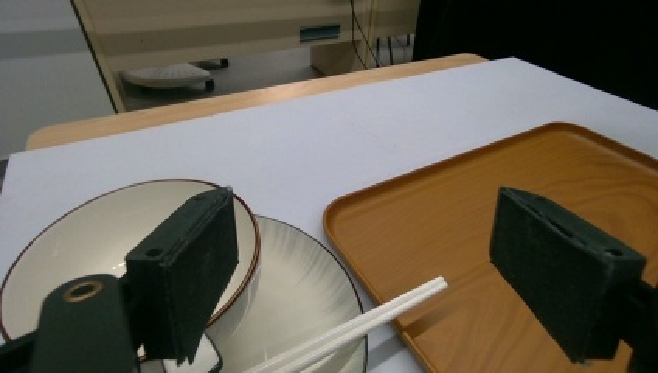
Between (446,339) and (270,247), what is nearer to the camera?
(446,339)

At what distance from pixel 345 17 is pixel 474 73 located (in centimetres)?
110.9

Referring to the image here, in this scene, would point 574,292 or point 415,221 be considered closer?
point 574,292

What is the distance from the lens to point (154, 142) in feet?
1.195

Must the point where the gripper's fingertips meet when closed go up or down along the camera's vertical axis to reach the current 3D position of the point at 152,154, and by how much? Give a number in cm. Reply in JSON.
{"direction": "up", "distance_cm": 4.1}

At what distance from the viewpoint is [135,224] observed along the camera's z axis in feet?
0.661

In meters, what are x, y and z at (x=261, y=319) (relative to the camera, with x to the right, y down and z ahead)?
(-0.042, 0.082, 0.209)

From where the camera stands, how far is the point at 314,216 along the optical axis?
291mm

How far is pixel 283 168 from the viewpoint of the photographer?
343 millimetres

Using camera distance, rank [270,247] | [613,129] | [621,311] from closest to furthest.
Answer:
[621,311] < [270,247] < [613,129]

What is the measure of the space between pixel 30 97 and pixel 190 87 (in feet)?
2.504

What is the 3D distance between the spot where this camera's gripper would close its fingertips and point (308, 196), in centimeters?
20.0

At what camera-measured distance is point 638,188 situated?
342mm

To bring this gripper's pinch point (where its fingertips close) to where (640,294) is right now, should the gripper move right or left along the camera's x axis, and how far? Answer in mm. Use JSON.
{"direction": "right", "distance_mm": 47}

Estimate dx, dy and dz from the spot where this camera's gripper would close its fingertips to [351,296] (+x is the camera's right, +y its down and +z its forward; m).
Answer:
(0.004, 0.058, 0.088)

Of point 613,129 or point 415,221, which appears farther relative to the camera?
point 613,129

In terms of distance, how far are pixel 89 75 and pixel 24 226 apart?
1.105 meters

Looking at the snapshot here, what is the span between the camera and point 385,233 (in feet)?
0.907

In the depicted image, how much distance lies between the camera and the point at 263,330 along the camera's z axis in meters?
0.204

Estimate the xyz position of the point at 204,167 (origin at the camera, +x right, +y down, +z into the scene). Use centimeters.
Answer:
(-12.5, -2.0, 33.7)

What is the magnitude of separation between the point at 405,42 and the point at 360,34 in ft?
2.152

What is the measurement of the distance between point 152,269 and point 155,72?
186.7cm

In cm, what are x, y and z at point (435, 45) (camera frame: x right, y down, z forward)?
(40.5, -53.9, 128.3)

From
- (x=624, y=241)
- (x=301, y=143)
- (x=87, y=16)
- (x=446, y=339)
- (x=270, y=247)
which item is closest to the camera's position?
(x=446, y=339)

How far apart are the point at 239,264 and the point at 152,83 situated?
1685 mm

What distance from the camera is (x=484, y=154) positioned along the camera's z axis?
0.375m

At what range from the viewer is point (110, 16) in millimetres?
1090
